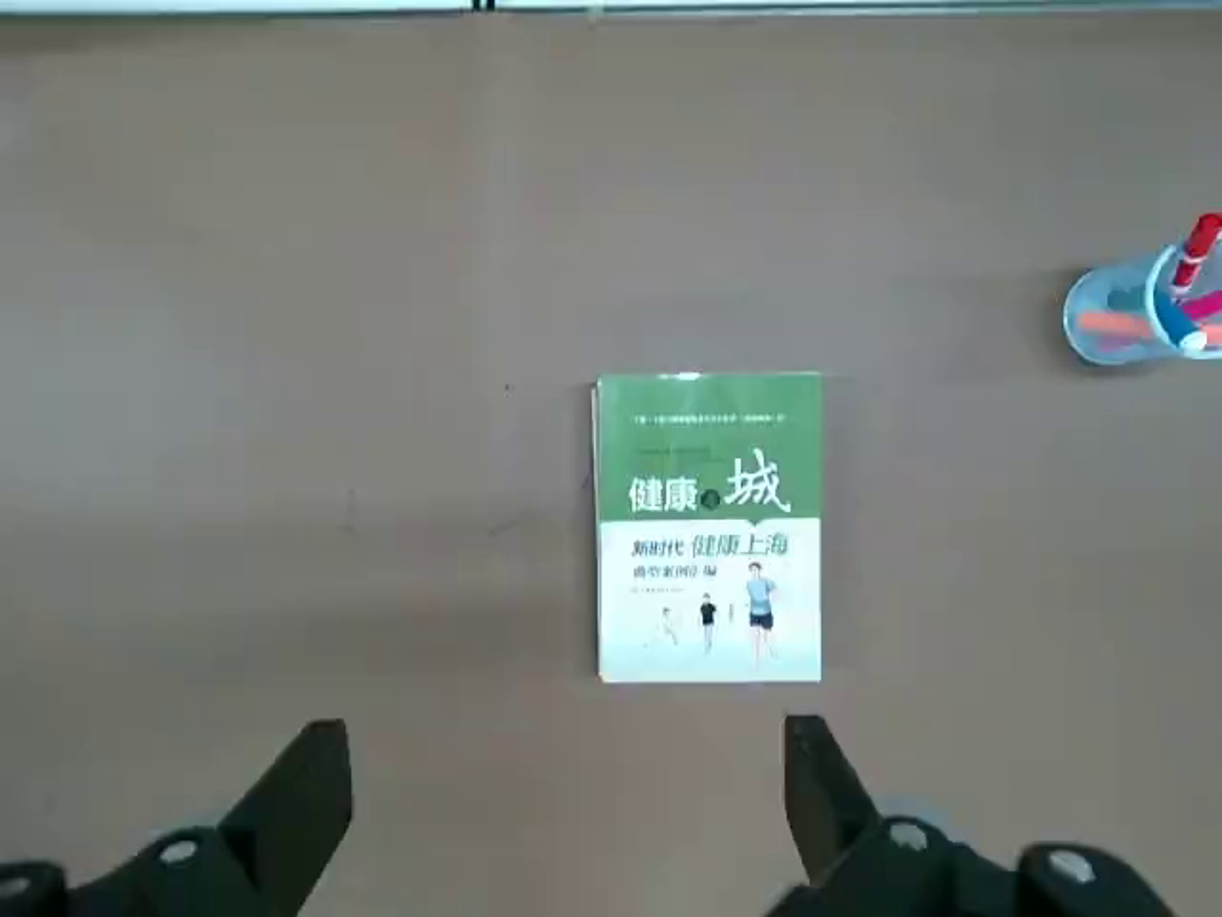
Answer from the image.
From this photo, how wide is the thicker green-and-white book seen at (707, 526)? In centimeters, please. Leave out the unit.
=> 17.5
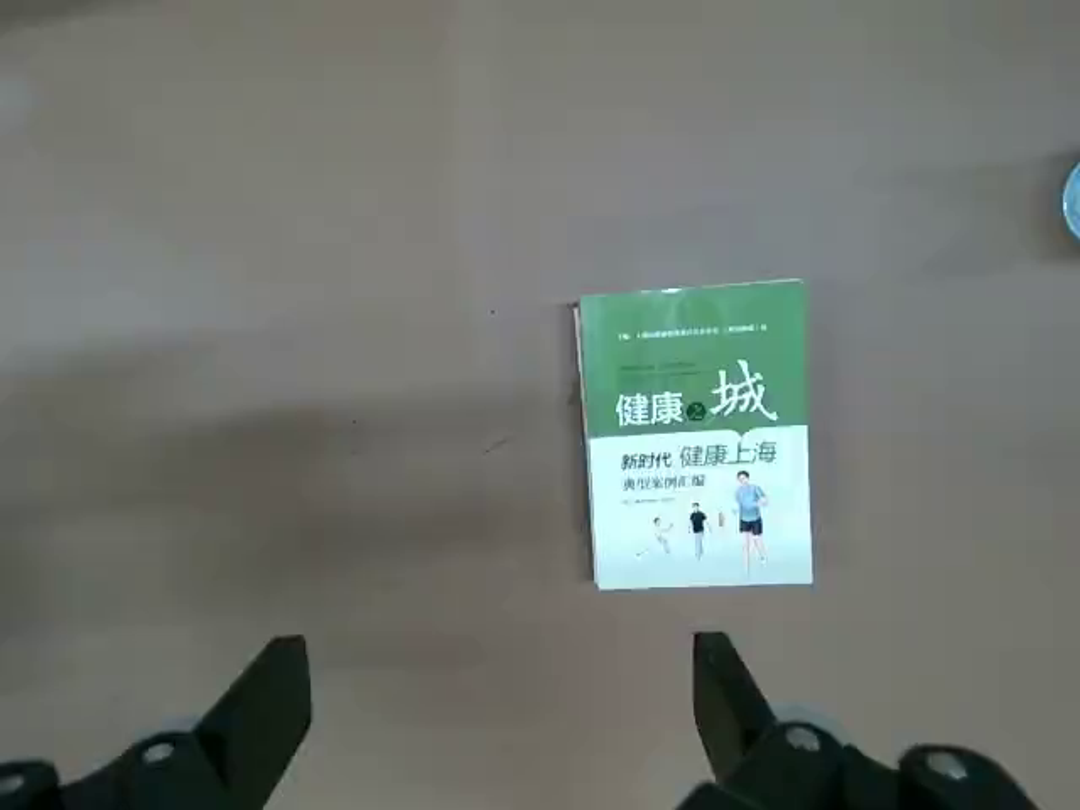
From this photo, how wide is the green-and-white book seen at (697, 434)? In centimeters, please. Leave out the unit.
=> 17.5
